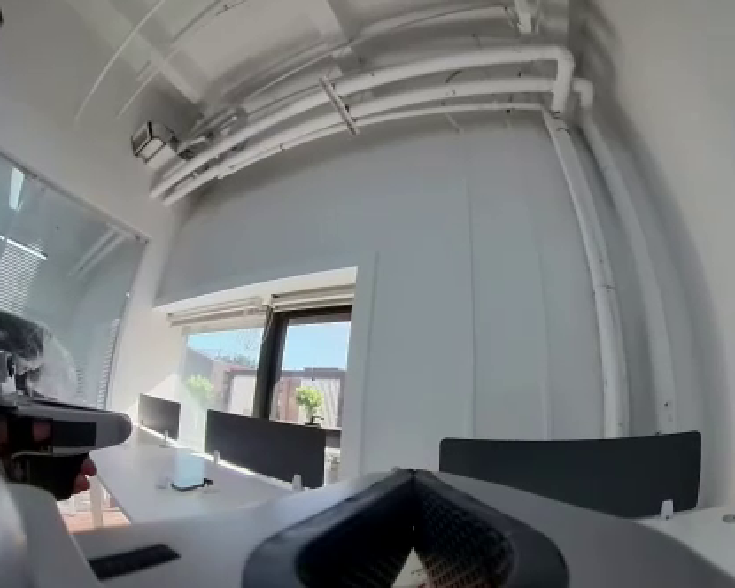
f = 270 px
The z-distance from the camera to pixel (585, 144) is 46.3 in.
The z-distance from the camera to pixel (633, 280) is 31.6 in.
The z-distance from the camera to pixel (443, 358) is 40.7 in.
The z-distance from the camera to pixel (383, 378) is 43.6 in.
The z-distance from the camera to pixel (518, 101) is 53.1 in.
